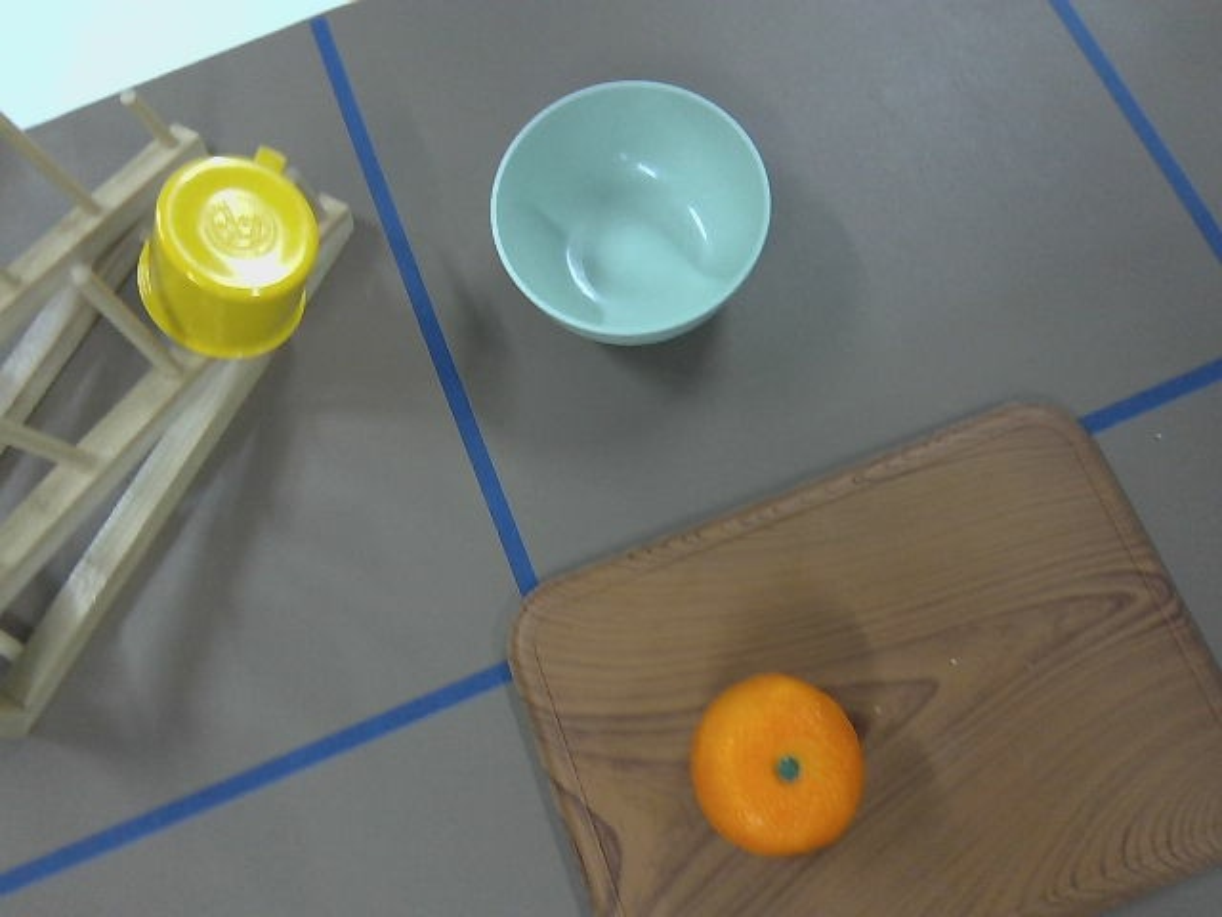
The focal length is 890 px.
To fit around the orange, the fingers should spread 3 inches.
The depth at the orange is 14 inches.
